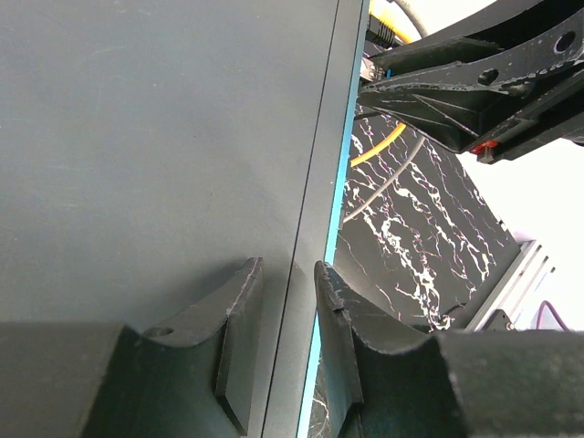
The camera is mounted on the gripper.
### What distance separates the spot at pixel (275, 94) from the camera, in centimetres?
Approximately 17 cm

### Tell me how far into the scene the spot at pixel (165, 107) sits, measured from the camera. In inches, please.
Approximately 6 in

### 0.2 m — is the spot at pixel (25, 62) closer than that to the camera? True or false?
True

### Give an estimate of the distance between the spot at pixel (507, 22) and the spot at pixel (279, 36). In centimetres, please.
Approximately 11 cm

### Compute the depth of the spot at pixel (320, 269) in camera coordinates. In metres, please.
Approximately 0.13 m

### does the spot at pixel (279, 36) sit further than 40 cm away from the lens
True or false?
False

